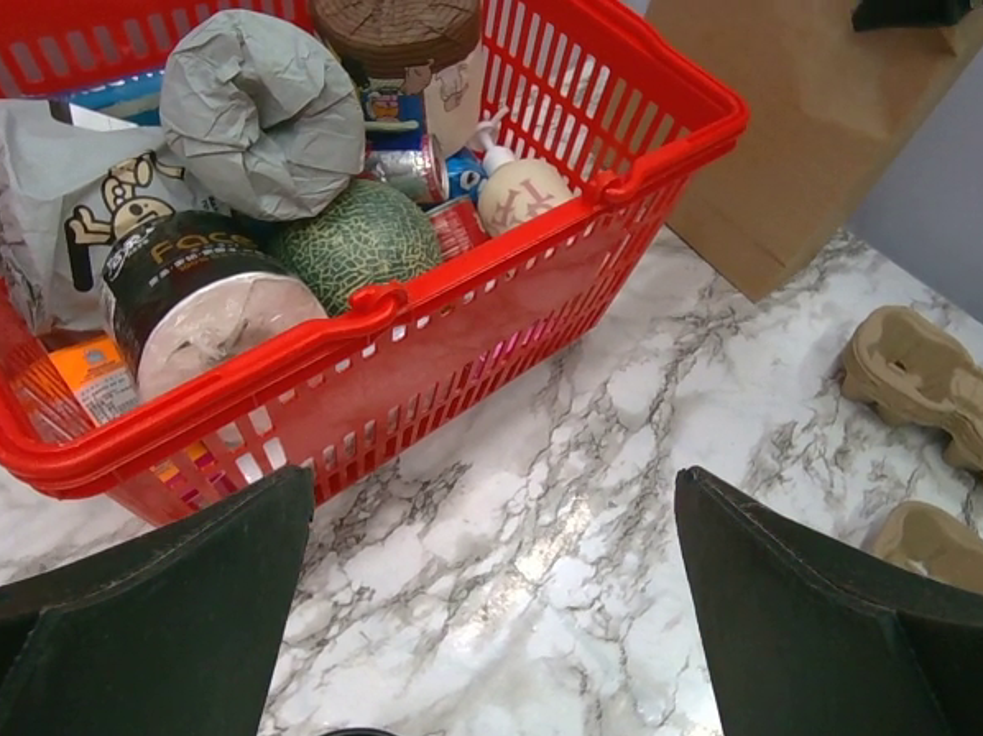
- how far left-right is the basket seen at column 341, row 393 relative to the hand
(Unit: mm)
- 87 mm to the left
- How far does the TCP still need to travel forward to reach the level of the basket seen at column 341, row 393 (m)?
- 0.139 m
